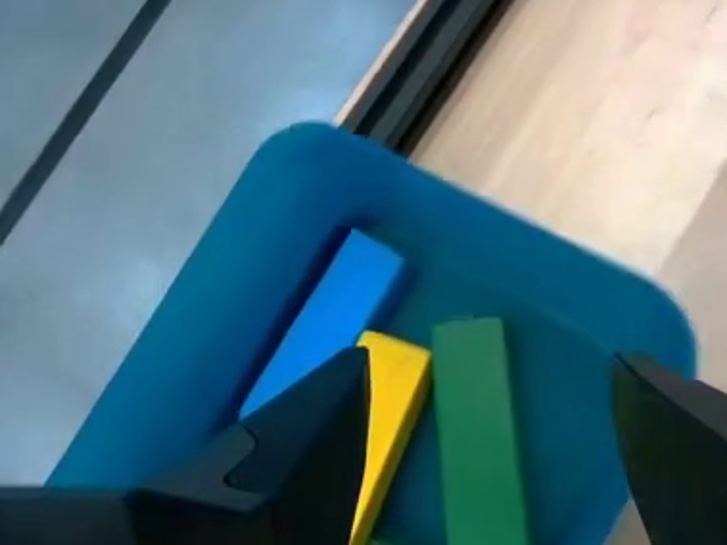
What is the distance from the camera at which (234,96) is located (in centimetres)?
136.2

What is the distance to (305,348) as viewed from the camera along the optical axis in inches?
8.38

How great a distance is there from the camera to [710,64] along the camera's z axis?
203mm

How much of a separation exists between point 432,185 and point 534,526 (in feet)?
0.356

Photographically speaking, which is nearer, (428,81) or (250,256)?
(250,256)

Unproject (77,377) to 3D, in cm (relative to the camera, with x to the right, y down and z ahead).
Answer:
(-57.4, 21.1, 130.6)

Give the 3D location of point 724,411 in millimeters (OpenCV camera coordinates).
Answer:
(46, 18, 76)

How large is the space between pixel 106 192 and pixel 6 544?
1496 millimetres

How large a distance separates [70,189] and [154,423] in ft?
4.672

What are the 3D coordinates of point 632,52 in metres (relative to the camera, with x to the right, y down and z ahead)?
(0.096, -0.079, 0.214)

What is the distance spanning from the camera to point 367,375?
10.4cm

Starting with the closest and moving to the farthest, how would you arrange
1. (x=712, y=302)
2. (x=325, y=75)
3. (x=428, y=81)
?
(x=712, y=302)
(x=428, y=81)
(x=325, y=75)

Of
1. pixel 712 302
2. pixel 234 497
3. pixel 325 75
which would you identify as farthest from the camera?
pixel 325 75

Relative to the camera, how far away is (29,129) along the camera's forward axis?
61.88 inches

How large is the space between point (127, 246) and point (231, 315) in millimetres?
1241

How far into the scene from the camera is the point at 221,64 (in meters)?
1.402

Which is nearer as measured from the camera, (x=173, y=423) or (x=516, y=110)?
(x=173, y=423)

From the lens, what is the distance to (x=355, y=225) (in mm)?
220

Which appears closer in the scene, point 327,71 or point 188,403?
point 188,403

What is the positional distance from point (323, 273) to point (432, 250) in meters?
0.040

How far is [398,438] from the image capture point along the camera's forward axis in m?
0.195

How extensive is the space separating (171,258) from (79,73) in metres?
0.604

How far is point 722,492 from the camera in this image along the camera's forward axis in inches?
2.68
